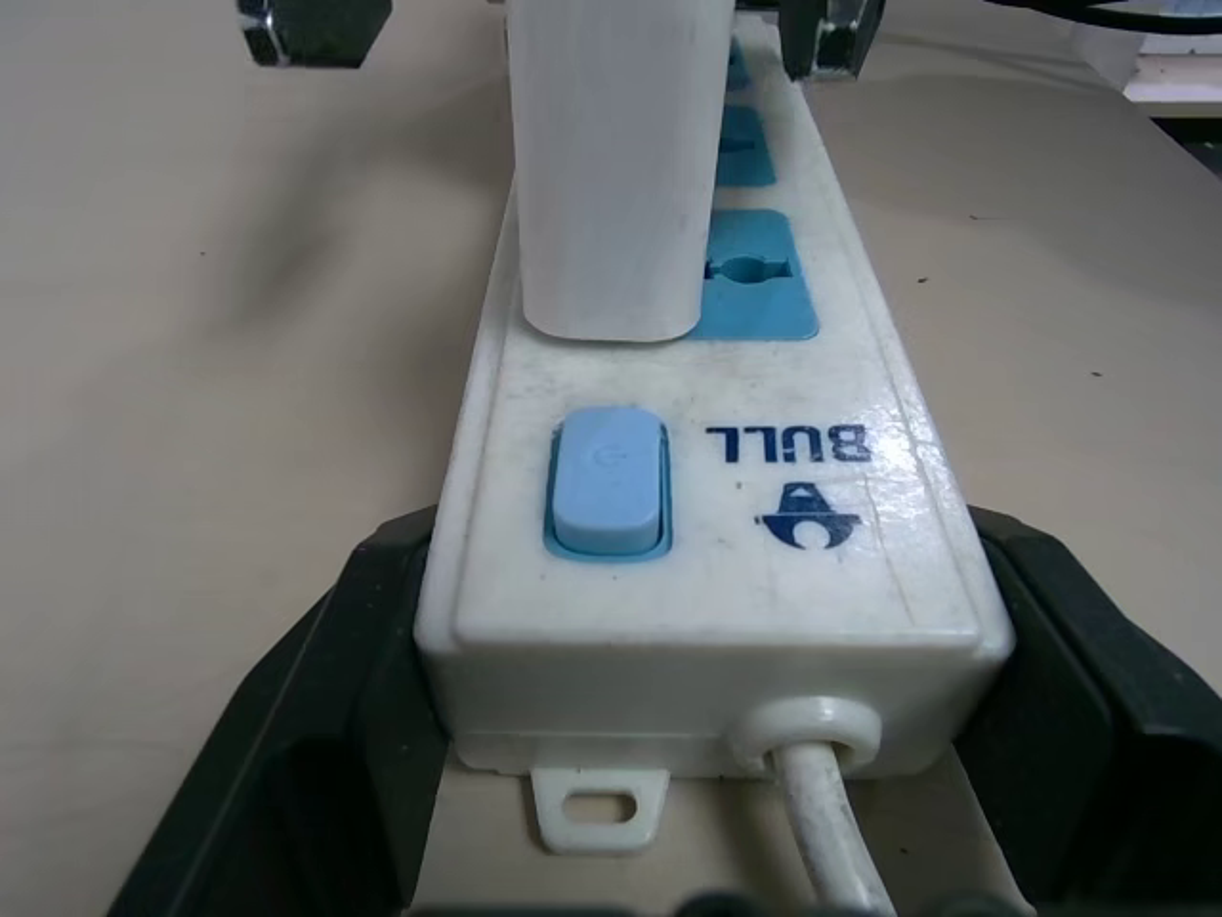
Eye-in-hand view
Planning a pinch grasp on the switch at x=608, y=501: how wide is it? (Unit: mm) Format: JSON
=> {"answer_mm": 11}
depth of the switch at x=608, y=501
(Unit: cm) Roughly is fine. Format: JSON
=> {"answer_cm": 8}
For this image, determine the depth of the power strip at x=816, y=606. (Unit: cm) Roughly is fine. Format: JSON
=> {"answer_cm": 7}
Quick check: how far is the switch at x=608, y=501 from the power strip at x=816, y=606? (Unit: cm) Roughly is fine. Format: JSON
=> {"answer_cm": 2}
